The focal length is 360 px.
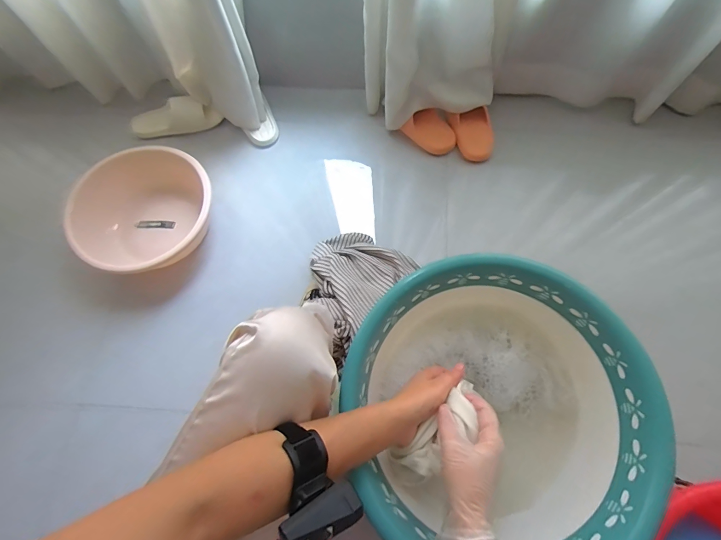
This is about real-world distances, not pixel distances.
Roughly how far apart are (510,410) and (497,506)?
0.122 meters

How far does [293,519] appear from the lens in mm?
305

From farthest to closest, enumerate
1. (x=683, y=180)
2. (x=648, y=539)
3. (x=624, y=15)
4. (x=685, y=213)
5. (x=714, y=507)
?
(x=685, y=213), (x=683, y=180), (x=624, y=15), (x=714, y=507), (x=648, y=539)

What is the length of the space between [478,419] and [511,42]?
89.4cm

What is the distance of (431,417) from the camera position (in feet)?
1.371

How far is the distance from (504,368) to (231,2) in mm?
911

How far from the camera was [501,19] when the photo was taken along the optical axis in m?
0.770

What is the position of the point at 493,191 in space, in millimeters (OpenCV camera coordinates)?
(576, -340, 1502)

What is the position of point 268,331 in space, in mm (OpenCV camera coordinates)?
(-90, 61, 358)

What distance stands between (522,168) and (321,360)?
1.331m

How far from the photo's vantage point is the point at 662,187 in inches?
50.38

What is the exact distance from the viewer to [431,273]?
466 mm

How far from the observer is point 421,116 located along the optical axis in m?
0.963

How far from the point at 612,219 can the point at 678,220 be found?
9.25 inches

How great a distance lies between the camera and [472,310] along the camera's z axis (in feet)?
1.707

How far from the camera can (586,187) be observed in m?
1.406

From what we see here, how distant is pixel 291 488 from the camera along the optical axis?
32.0cm

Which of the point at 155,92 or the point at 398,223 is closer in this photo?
the point at 155,92

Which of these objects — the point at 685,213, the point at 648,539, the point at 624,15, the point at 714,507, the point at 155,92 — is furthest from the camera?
the point at 685,213

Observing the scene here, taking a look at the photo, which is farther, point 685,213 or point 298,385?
point 685,213

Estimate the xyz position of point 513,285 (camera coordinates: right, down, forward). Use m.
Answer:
(0.215, 0.021, 0.485)

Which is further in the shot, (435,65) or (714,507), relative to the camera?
(435,65)

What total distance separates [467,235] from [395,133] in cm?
82.2
